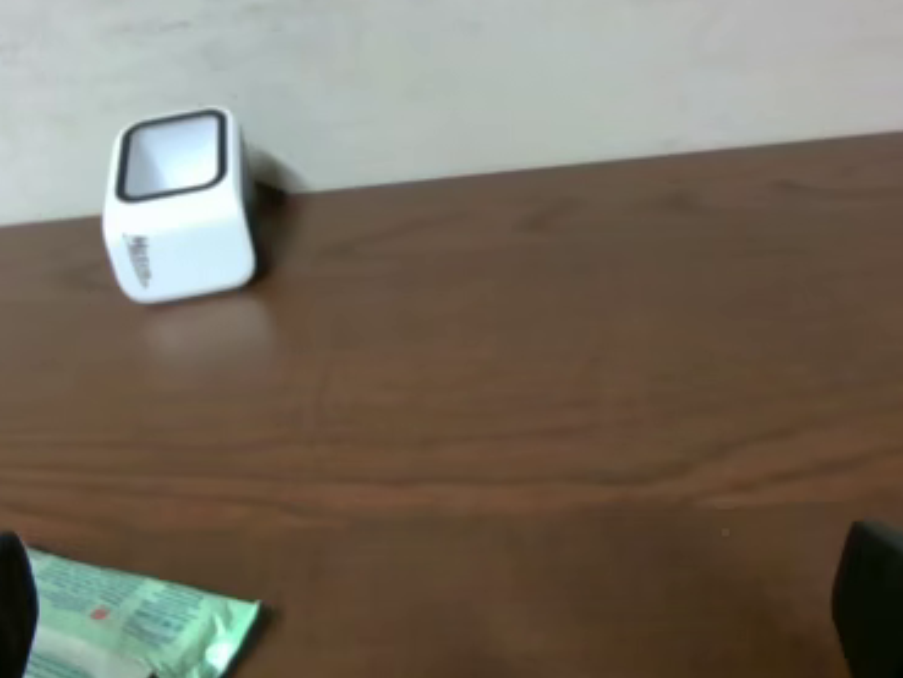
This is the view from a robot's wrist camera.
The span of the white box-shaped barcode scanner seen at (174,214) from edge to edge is 88 mm.
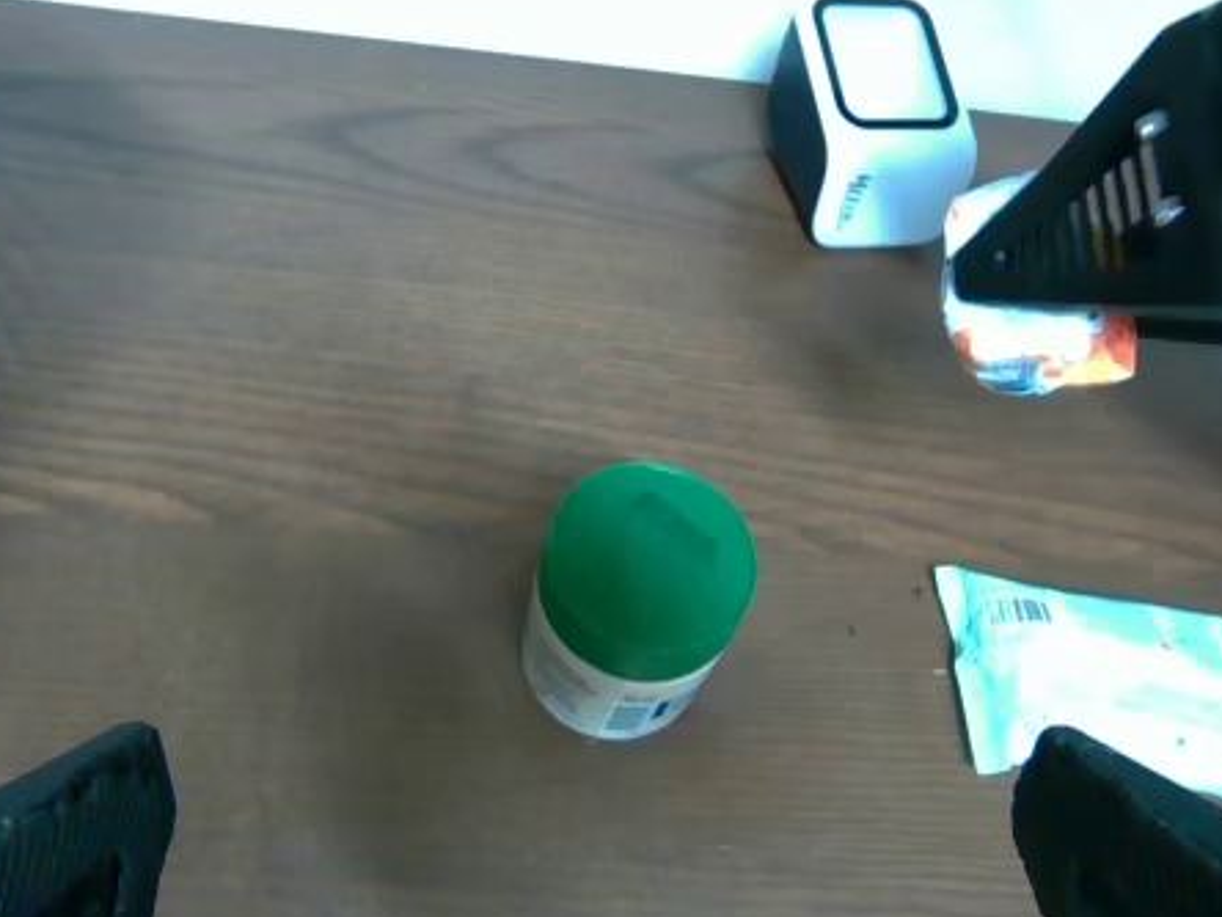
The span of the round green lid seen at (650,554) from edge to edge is 63 mm.
